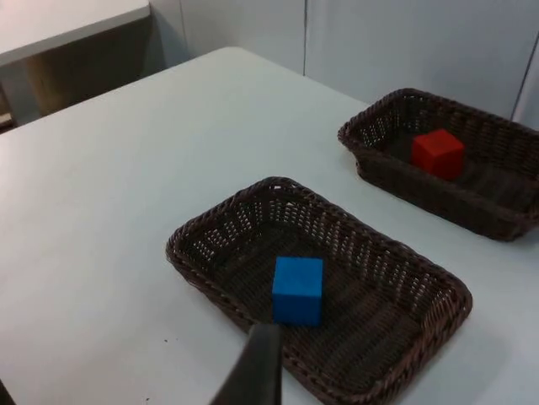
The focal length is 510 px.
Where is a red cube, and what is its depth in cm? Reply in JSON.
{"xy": [436, 151], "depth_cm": 67.6}
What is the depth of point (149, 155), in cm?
80.6
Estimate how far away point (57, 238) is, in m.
0.669
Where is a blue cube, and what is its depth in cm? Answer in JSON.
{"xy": [296, 294], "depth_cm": 51.0}
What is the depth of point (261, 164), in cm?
78.1
